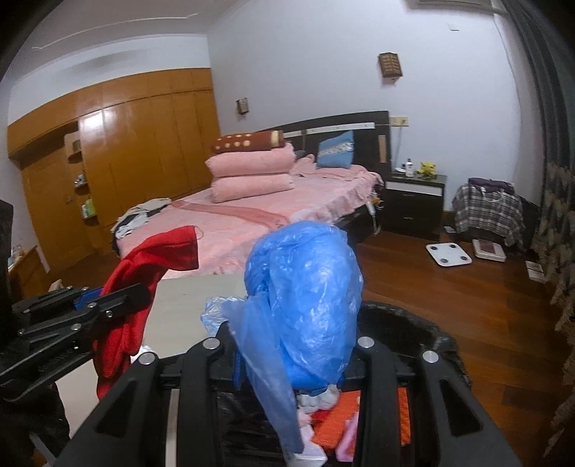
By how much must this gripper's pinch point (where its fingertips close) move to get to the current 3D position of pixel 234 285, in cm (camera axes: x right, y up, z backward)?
(-12.5, -5.6, -37.4)

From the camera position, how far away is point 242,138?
139.1 cm

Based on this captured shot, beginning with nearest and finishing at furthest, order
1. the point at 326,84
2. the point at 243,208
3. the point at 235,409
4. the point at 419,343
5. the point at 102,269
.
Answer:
the point at 235,409, the point at 419,343, the point at 243,208, the point at 326,84, the point at 102,269

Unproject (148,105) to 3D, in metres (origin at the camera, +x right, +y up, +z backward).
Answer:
(-2.094, 2.111, -2.328)

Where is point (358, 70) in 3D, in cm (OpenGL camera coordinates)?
(69.0, 169.2, -155.9)

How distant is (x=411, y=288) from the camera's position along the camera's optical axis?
109.5 cm

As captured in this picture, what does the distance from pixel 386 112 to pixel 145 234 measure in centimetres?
215.9

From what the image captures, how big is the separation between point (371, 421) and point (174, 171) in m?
3.68

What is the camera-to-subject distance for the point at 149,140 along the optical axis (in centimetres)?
255.2

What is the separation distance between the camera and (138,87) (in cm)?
208.1

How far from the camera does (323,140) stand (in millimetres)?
2150

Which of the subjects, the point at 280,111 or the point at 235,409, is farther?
the point at 280,111

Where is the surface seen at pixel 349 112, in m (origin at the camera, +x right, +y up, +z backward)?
(0.617, 1.331, -1.855)

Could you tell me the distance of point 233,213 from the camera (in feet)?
4.00

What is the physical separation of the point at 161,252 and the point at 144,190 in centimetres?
337.7

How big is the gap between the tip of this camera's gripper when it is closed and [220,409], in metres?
0.20

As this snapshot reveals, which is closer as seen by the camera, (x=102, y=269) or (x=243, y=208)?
(x=243, y=208)

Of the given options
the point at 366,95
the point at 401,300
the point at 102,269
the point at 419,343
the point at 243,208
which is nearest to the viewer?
the point at 419,343

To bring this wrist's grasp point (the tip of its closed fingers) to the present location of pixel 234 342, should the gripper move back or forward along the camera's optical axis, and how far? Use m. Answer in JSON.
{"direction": "back", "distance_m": 0.049}

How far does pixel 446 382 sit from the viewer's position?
0.05 meters

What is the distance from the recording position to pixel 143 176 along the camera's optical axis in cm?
265.1

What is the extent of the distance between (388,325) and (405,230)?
1548mm

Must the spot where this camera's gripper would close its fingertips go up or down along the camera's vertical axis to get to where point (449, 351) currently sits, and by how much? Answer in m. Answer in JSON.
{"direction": "down", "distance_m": 0.104}

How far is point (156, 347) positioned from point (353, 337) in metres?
0.41

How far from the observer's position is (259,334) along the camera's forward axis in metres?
0.07

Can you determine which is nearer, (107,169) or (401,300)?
(401,300)

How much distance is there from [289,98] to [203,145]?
176.0cm
